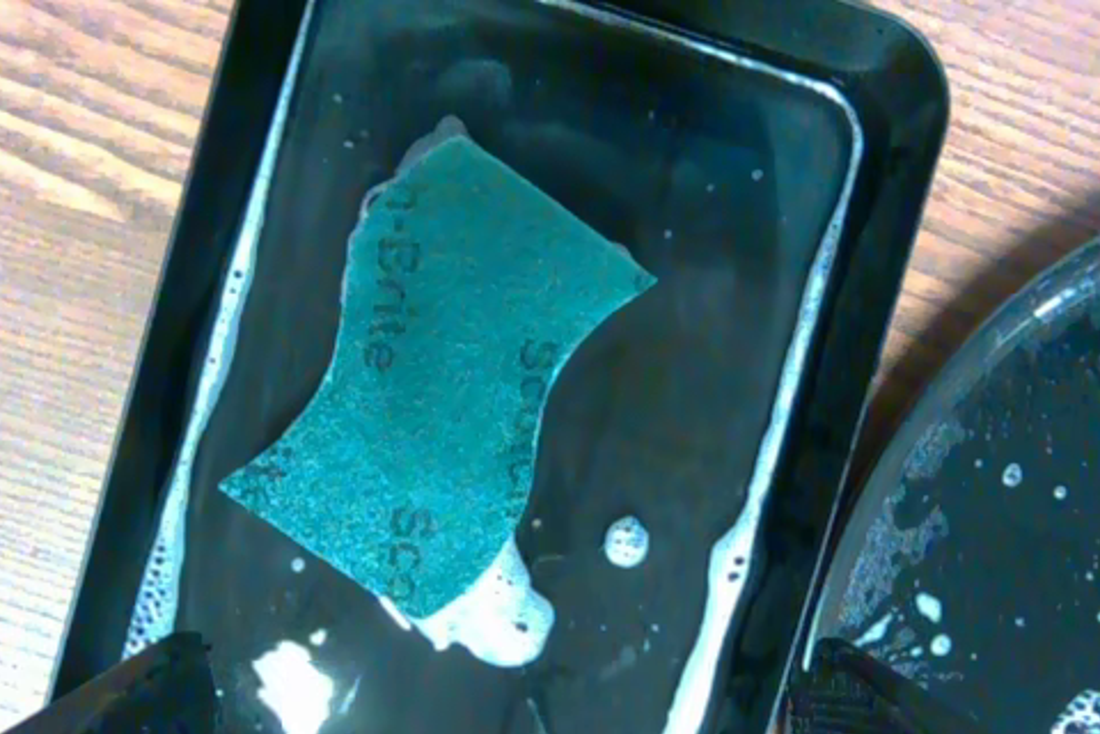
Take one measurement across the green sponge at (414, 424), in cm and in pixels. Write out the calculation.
Actual span ≈ 11.5 cm
Edges: (341, 569), (535, 189)
Span in the image = √((535 − 341)² + (569 − 189)²) = 427 px
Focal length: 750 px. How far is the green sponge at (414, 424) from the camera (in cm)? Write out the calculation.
Depth = focal length × actual span ÷ span in the image = 750 × 11.5 ÷ 427 = 20.2 cm
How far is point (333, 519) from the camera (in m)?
0.200
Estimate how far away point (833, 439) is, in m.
0.212
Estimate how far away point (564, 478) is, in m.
0.231
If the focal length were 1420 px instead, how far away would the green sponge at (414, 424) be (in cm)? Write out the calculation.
Depth = focal length × actual span ÷ span in the image = 1420 × 11.5 ÷ 427 = 38.2 cm
